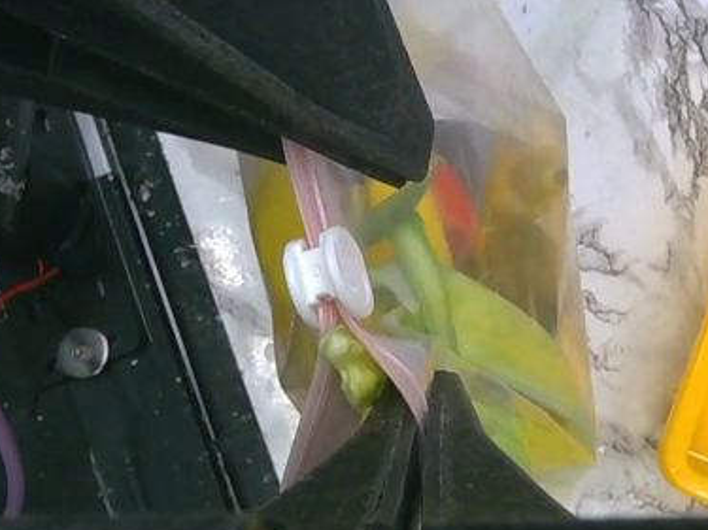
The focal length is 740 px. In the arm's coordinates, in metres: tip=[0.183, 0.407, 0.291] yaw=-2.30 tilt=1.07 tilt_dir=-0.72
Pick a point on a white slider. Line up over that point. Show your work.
White slider: at (327, 274)
Going straight down, the gripper lands at: (459, 420)
Error right in the image ≈ -0.015 m
Error up in the image ≈ 0.017 m
Image right, in the arm's axes = (cos(yaw), sin(yaw)) = (cos(-2.30), sin(-2.30)) = (-0.666, -0.746)
Image up, in the arm's axes = (-sin(yaw), cos(yaw)) = (0.746, -0.666)
Move = error right × image right + error up × image up = -0.015 × (-0.666, -0.746) + 0.017 × (0.746, -0.666) = (0.023, 0.000) m
New position = tip + move = (0.183, 0.407) + (0.023, 0.000) = (0.206, 0.407) m
Distance to move = √(0.023² + 0.000²) = 0.023 m
Already lined up (within 0.02 m)? 0.023 ≥ 0.02, so no
